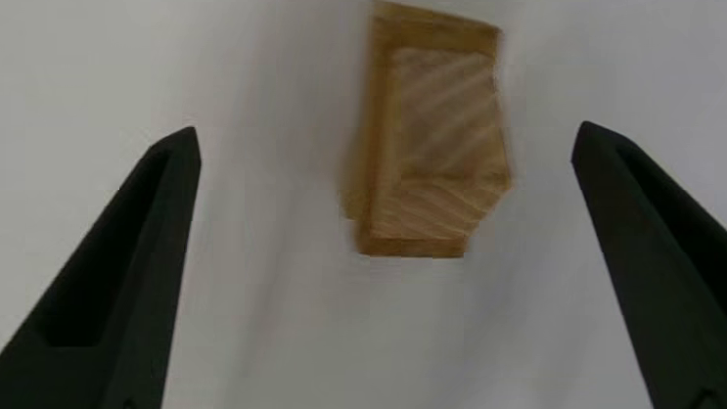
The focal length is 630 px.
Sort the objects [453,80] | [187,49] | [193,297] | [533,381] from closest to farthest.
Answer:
[453,80]
[187,49]
[193,297]
[533,381]

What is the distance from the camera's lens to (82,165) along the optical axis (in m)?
0.19

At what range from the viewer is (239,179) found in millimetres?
199

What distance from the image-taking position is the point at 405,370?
0.747ft

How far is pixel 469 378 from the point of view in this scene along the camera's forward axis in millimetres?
231

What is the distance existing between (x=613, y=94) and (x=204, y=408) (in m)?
0.17

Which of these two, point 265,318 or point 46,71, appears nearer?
point 46,71

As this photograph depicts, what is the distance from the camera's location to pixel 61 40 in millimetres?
180

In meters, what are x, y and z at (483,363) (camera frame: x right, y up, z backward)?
(0.043, -0.057, -0.230)

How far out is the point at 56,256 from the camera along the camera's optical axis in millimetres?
202

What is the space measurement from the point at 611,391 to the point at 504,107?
0.12 metres

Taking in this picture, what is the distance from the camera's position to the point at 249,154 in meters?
0.20

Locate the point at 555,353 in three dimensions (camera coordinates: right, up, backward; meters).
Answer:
(0.069, -0.053, -0.231)

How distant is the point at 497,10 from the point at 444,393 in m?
0.14

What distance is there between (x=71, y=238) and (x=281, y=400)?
3.60 inches

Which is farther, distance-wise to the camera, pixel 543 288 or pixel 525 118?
pixel 543 288

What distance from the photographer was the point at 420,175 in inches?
5.98

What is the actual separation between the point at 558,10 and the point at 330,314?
123 mm

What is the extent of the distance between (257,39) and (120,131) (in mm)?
51

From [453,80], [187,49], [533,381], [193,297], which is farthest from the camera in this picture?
[533,381]

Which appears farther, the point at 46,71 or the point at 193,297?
the point at 193,297

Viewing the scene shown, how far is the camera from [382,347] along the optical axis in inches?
8.81

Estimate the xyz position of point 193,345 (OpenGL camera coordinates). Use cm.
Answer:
(-5.9, -4.8, -21.7)
